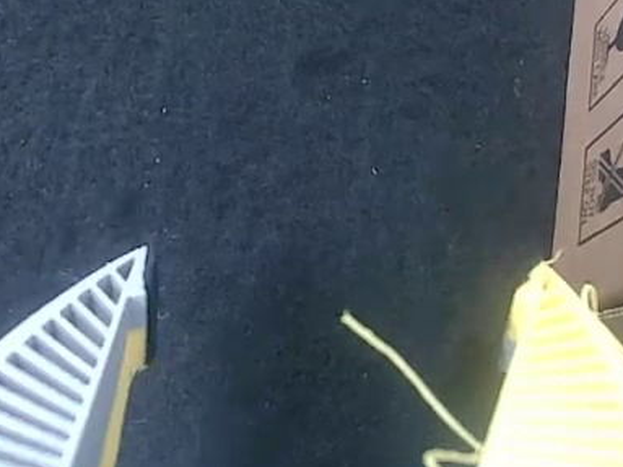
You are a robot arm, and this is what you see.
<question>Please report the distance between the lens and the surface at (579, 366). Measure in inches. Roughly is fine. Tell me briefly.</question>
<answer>From where the picture was taken, the surface at (579, 366) is about 4 inches away.</answer>
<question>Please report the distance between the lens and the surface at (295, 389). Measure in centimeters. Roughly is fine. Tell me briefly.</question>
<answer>The depth of the surface at (295, 389) is 16 centimeters.</answer>
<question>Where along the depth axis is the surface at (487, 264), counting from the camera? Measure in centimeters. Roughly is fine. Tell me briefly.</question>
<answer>The surface at (487, 264) sits 17 centimeters from the camera.</answer>
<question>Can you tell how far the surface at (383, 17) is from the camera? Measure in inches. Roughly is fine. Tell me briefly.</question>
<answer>The surface at (383, 17) lies at roughly 7 inches from the camera.</answer>
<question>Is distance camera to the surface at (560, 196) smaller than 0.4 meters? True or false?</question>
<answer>true</answer>
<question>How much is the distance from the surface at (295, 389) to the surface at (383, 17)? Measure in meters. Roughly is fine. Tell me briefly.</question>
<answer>Taking depth into account, the surface at (295, 389) and the surface at (383, 17) are 0.09 meters apart.</answer>
